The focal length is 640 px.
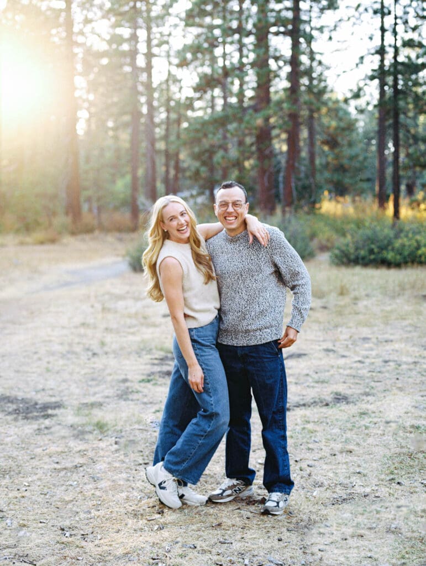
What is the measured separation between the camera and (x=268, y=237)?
333cm

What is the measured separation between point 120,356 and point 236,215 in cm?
446

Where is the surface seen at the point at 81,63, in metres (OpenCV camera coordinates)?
(-8.14, -13.60, 39.62)

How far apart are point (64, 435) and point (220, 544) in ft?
6.84

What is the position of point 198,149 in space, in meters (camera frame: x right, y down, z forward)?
(-0.58, -5.39, 25.86)

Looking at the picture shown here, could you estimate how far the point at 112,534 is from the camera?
335 centimetres

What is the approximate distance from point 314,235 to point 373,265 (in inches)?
165

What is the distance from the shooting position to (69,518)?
11.7 ft

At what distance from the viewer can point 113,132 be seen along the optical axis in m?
54.7

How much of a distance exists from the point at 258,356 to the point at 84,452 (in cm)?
186

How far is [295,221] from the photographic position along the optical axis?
1645 centimetres

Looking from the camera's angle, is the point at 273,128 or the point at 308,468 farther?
the point at 273,128

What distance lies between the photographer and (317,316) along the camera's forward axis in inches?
365

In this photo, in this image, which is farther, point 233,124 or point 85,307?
point 233,124

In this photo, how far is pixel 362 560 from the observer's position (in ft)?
9.68

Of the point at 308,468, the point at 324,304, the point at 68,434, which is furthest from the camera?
the point at 324,304

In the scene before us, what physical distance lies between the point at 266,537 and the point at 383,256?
1092cm

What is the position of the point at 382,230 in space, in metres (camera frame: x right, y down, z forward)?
(3.80, -1.17, 14.38)

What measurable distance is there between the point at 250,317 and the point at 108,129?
46.8 meters

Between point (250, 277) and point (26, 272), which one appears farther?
point (26, 272)

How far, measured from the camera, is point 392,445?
4398 millimetres

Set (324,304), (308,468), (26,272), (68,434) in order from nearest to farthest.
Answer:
(308,468) → (68,434) → (324,304) → (26,272)

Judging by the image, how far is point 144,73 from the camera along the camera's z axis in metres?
39.0
